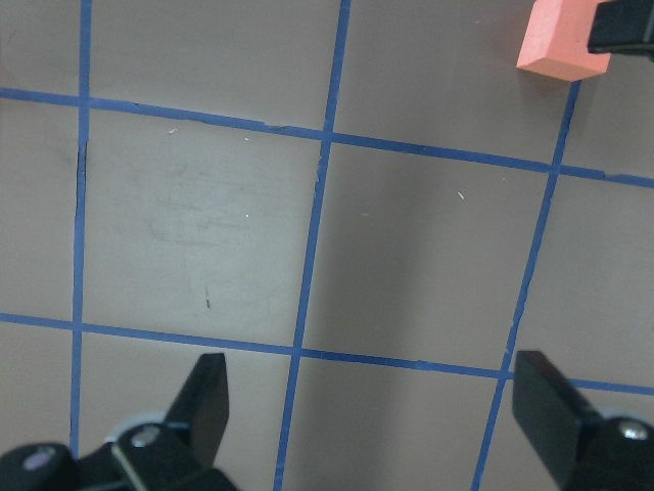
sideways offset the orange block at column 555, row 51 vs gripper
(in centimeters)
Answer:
right: 17.3
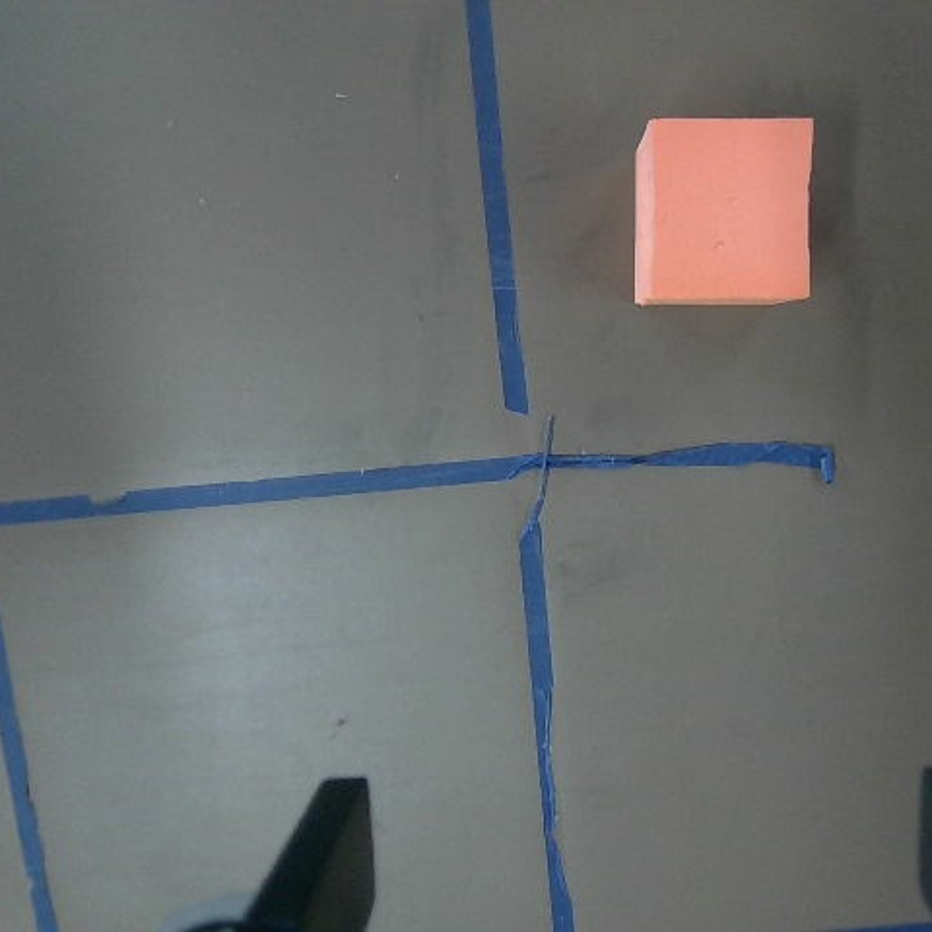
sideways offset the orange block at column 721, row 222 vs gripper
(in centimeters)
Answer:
right: 3.9
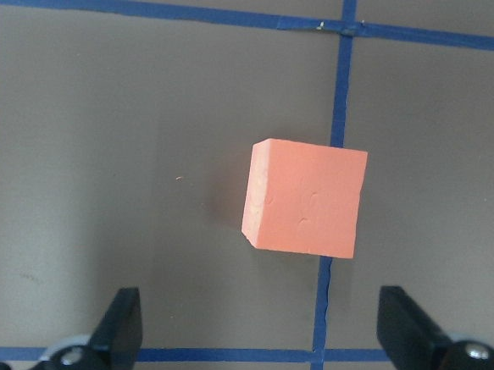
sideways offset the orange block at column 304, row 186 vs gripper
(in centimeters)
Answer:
right: 2.9
